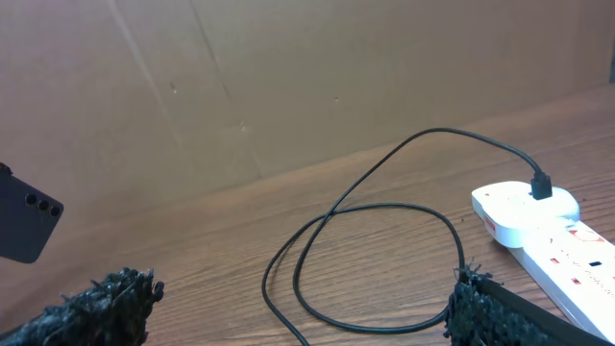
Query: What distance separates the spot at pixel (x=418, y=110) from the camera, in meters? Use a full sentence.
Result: Seen from the camera, the spot at pixel (x=418, y=110) lies at a depth of 0.590 meters.
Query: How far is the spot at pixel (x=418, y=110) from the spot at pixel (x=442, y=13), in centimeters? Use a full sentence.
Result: distance from the spot at pixel (x=418, y=110) to the spot at pixel (x=442, y=13) is roughly 16.5 centimeters
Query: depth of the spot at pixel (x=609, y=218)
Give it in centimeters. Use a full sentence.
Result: The camera sees the spot at pixel (x=609, y=218) at a depth of 30.3 centimeters.
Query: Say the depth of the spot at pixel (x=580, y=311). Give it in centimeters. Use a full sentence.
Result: Seen from the camera, the spot at pixel (x=580, y=311) lies at a depth of 21.7 centimeters.
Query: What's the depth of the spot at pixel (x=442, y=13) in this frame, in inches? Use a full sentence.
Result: In this image, the depth of the spot at pixel (x=442, y=13) is roughly 20.5 inches.
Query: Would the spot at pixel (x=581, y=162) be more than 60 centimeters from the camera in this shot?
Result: no
